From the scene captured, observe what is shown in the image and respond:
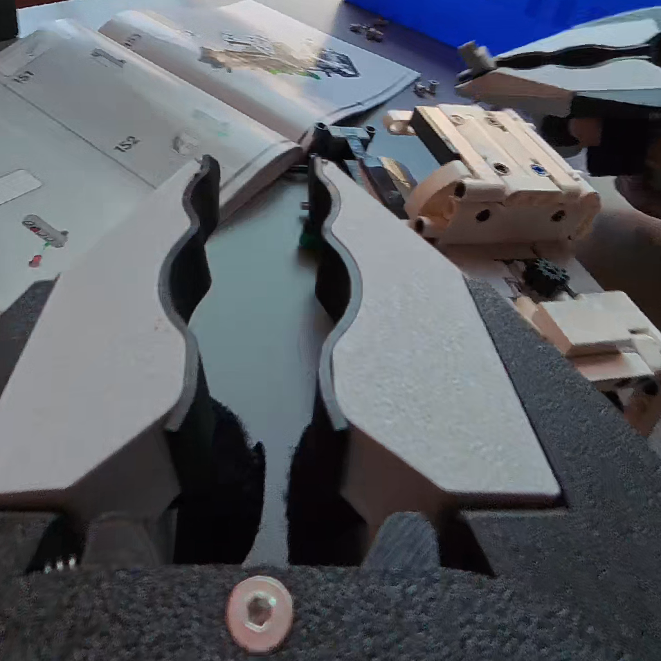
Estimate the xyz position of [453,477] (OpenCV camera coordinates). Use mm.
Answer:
(13, 16, 71)

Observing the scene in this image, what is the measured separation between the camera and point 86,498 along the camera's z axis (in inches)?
2.57

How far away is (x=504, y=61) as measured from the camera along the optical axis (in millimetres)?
305

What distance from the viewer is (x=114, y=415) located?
0.073 m

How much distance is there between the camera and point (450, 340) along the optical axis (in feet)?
0.290

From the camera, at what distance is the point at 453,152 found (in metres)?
0.191

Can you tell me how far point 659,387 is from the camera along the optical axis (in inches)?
7.65

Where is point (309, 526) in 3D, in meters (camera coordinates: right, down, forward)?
(-0.009, 0.058, 0.189)

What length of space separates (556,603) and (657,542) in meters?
0.015

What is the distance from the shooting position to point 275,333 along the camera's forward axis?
233 millimetres

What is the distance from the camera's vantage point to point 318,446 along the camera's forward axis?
0.205 metres

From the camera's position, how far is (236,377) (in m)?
0.216

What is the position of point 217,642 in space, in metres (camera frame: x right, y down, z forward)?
(-0.010, 0.026, 0.053)

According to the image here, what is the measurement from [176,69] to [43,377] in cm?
31.3
